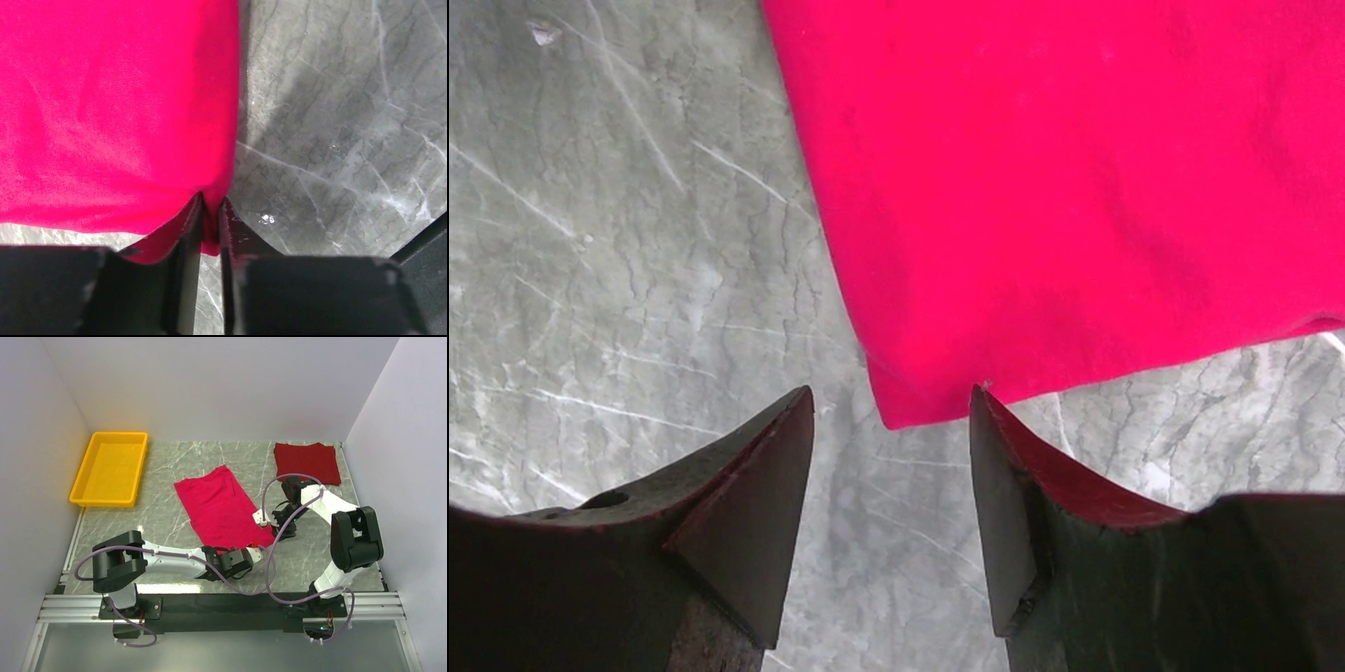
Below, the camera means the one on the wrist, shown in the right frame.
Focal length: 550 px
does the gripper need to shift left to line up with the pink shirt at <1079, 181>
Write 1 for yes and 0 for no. 0
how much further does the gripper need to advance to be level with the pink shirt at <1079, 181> 4.5 cm
